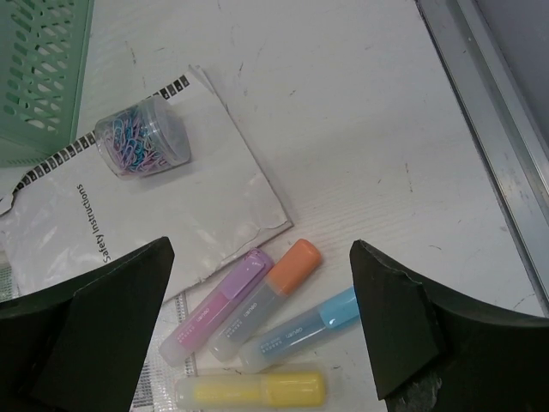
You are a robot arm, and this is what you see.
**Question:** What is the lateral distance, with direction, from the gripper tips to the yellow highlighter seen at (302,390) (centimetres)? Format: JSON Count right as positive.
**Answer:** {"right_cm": 2.6}

